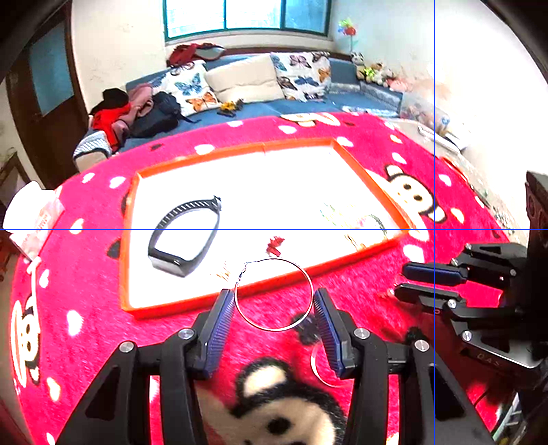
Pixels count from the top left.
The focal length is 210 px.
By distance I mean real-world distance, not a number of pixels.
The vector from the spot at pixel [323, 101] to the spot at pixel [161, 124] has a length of 1267 millimeters.
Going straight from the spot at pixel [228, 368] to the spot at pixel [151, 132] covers 1356 millimeters.
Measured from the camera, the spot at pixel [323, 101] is 1457 millimeters away.
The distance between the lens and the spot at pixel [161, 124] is 1006 millimeters.
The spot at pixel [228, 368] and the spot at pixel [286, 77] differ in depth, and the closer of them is the spot at pixel [228, 368].
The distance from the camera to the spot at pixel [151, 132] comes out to 1013 millimeters.
